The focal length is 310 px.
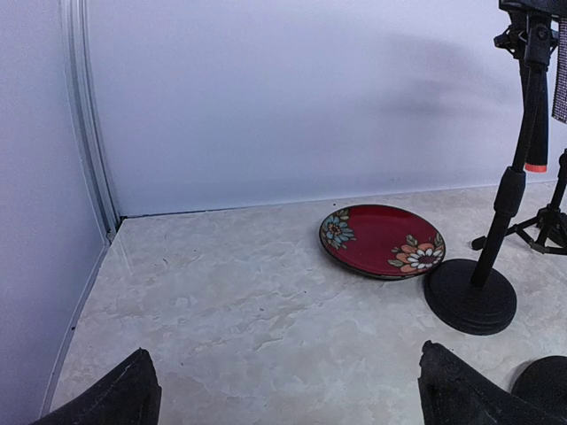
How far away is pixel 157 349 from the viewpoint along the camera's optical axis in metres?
0.248

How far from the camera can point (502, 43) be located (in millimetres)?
272

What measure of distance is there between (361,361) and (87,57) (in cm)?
51.8

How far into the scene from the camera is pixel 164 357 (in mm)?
241

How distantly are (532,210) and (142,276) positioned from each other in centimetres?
65.2

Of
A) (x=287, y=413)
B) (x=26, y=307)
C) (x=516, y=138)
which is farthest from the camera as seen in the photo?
(x=516, y=138)

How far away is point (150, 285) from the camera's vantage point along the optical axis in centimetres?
32.4

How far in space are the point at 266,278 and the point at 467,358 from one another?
22.2 centimetres

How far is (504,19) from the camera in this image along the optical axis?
41.6 centimetres

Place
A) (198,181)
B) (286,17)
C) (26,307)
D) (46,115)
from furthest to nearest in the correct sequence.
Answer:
(198,181), (286,17), (46,115), (26,307)

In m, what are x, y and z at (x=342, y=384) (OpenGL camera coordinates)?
(0.046, -0.136, -0.220)

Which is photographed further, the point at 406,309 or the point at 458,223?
the point at 458,223

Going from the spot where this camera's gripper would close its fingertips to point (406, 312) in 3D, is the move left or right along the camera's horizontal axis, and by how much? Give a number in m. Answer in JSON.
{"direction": "right", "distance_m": 0.119}

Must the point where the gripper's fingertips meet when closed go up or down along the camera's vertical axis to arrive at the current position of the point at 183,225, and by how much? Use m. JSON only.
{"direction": "up", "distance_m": 0.033}

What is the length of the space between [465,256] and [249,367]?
0.300 metres

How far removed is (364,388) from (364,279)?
0.136 m

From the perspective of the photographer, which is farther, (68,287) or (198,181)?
(198,181)

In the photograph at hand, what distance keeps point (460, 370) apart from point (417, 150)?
1.662 feet

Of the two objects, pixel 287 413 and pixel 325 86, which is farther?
pixel 325 86

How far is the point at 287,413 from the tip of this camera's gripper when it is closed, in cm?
14.3

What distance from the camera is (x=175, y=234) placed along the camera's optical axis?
16.33 inches

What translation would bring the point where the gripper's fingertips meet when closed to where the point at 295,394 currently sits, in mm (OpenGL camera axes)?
(7, -89, -120)

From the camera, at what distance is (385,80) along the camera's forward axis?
0.446m

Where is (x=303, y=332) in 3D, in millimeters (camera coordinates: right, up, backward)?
(17, -108, -270)

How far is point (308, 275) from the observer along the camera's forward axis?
0.340 metres

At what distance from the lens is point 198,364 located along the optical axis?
0.237m

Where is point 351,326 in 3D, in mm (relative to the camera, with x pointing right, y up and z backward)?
(62, -105, -274)
